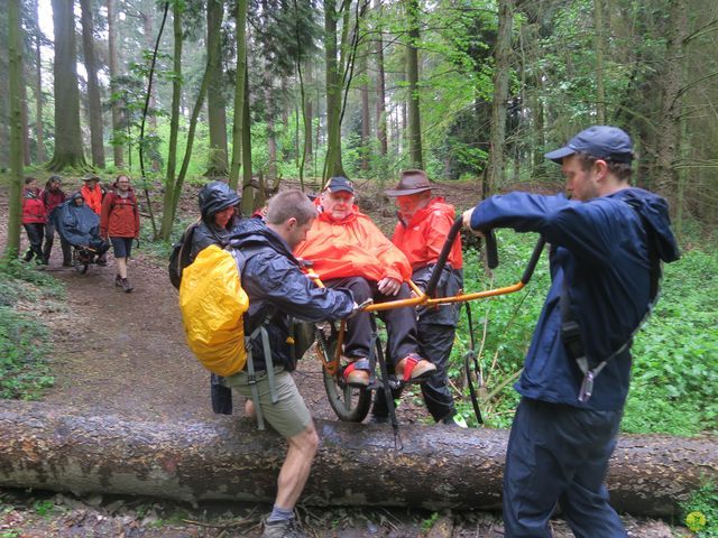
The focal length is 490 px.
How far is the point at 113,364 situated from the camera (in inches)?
241

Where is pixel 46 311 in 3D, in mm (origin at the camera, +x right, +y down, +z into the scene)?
(-4719, 635, 7379)

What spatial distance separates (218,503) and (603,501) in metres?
2.51

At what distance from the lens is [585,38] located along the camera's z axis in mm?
10008

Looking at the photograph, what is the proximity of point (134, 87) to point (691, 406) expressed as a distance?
14.9 meters

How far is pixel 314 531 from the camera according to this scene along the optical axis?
3256mm

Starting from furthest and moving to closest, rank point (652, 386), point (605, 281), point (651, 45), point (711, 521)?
point (651, 45)
point (652, 386)
point (711, 521)
point (605, 281)

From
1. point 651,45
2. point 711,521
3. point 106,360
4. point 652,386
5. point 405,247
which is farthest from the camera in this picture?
point 651,45

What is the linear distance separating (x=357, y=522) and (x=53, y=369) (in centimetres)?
422

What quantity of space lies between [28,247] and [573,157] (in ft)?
40.8

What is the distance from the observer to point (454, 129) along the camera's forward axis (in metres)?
18.5

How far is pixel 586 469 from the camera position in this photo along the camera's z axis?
2.28 m

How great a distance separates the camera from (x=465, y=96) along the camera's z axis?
13906mm

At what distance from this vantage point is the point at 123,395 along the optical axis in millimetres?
5391

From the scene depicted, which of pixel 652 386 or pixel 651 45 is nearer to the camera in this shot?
pixel 652 386

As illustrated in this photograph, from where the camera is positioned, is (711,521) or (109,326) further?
(109,326)

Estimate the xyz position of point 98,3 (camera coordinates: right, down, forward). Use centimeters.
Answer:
(-1170, -1191, 2192)

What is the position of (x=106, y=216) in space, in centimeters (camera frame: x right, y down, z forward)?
(-453, -93, 875)

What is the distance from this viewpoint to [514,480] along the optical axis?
2262 millimetres

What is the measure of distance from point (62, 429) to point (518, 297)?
591cm

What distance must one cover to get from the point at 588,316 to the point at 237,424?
254 cm

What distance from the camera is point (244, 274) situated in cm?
278
